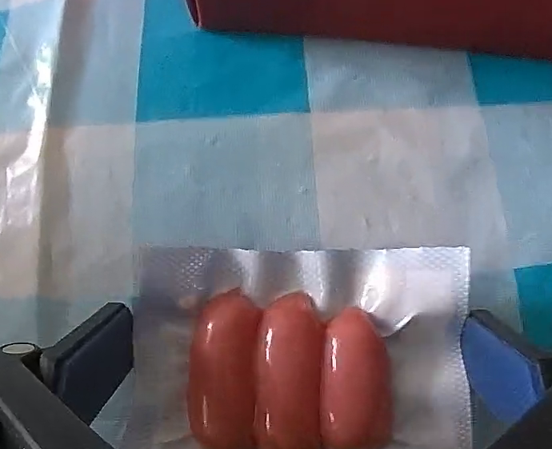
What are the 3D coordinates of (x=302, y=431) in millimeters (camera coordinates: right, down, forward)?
(6, 49, 136)

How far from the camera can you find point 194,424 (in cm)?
14.0

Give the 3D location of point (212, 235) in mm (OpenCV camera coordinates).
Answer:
(-19, 3, 175)

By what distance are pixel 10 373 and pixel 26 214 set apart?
0.316 feet

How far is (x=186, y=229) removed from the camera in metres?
0.176

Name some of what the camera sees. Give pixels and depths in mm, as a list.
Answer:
- desk (1,121): 189 mm

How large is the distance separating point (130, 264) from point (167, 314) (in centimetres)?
2.8

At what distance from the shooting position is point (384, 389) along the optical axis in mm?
138

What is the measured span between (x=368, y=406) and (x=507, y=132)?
0.103 metres

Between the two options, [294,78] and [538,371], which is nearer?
[538,371]

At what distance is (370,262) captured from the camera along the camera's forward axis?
0.151 meters

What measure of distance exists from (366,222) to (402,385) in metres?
0.052

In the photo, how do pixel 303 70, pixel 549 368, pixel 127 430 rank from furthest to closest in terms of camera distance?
pixel 303 70 > pixel 127 430 > pixel 549 368

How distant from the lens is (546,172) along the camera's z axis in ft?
0.589

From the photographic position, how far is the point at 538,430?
0.075m

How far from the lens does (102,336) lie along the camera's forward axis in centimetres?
12.5

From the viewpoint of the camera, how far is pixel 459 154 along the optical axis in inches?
7.18
